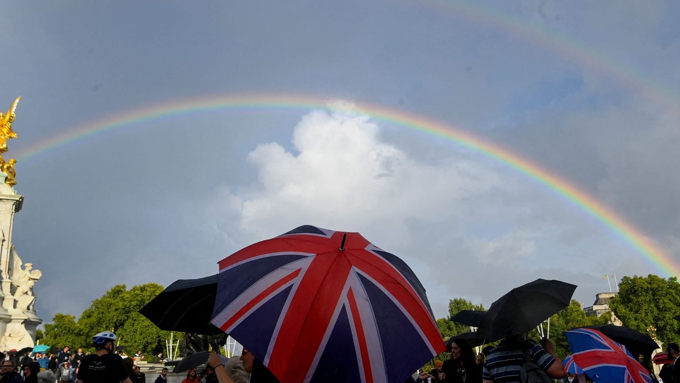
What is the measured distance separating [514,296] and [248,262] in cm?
299

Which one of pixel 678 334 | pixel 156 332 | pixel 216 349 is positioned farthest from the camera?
pixel 156 332

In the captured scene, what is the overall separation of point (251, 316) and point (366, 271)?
796 mm

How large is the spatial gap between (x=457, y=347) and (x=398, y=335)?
10.6 ft

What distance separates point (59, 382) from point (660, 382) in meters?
46.4

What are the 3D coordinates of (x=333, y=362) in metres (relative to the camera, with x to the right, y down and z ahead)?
(-0.04, 1.01, 3.35)

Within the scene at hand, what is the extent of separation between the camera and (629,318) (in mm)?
62723

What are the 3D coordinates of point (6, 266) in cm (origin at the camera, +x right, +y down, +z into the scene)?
(-2761, 620, 4558)

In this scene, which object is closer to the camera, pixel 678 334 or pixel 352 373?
pixel 352 373

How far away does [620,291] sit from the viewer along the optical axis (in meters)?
65.5

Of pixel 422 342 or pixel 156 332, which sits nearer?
pixel 422 342

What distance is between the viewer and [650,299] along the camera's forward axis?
206 feet

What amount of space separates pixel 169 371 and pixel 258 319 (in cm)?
2264

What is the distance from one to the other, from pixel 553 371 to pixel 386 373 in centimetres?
244

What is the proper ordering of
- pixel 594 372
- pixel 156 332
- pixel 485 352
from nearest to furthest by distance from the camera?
pixel 594 372 → pixel 485 352 → pixel 156 332

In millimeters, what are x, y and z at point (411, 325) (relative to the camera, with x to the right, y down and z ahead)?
(451, 855, 3621)

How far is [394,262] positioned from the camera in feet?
13.4

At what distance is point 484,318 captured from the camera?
19.0 feet

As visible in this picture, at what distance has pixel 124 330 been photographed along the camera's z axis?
7488cm

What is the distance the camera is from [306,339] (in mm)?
3309

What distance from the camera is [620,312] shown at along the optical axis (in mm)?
63796

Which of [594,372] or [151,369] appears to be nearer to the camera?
[594,372]

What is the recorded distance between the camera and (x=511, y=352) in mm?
5349
